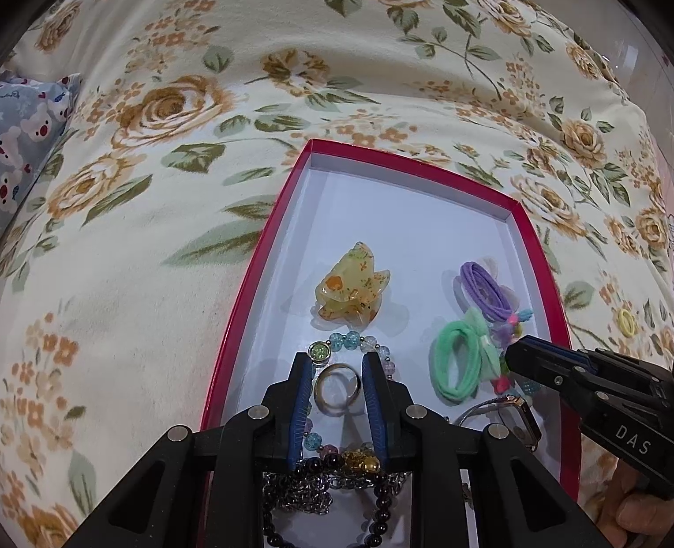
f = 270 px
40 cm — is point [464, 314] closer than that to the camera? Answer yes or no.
yes
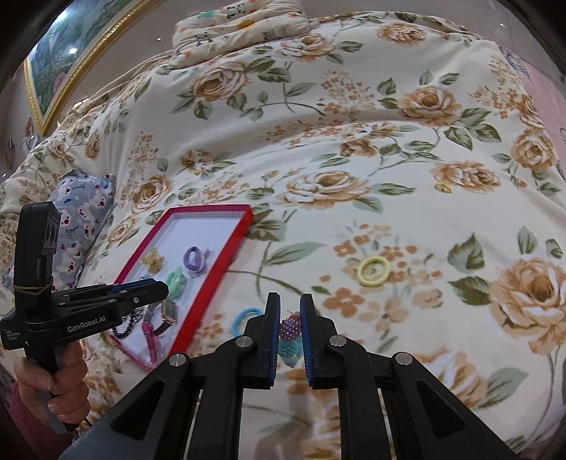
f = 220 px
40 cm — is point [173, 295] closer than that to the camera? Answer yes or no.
yes
